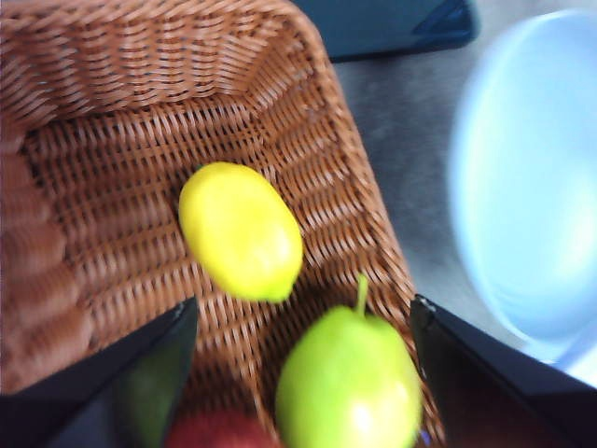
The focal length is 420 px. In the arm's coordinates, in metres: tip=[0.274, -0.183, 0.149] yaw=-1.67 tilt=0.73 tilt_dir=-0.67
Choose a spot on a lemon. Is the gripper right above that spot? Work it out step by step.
Lemon: at (240, 232)
Where the gripper would land: (211, 318)
Offset right in the picture ≈ 0.000 m
Offset up in the picture ≈ 0.039 m
Picture right, in the arm's axes = (cos(yaw), sin(yaw)) = (cos(-1.67), sin(-1.67)) = (-0.099, -0.995)
Picture up, in the arm's axes = (-sin(yaw), cos(yaw)) = (0.995, -0.099)
Move = offset right · picture right + offset up · picture up = 0.000 · (-0.099, -0.995) + 0.039 · (0.995, -0.099) = (0.039, -0.004) m
Target = tip + move = (0.274, -0.183) + (0.039, -0.004) = (0.313, -0.187) m
Distance to move = √(0.039² + (-0.004)²) = 0.039 m
Lined up (within 0.02 m)? 0.039 ≥ 0.02, so no
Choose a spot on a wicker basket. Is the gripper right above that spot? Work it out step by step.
Wicker basket: at (111, 121)
Where the gripper would land: (211, 318)
Offset right in the picture ≈ -0.061 m
Offset up in the picture ≈ 0.107 m
Picture right, in the arm's axes = (cos(yaw), sin(yaw)) = (cos(-1.67), sin(-1.67)) = (-0.099, -0.995)
Picture up, in the arm's axes = (-sin(yaw), cos(yaw)) = (0.995, -0.099)
Move = offset right · picture right + offset up · picture up = -0.061 · (-0.099, -0.995) + 0.107 · (0.995, -0.099) = (0.113, 0.050) m
Target = tip + move = (0.274, -0.183) + (0.113, 0.050) = (0.387, -0.133) m
Distance to move = √(0.113² + 0.050²) = 0.124 m
Lined up (within 0.02 m)? 0.124 ≥ 0.02, so no
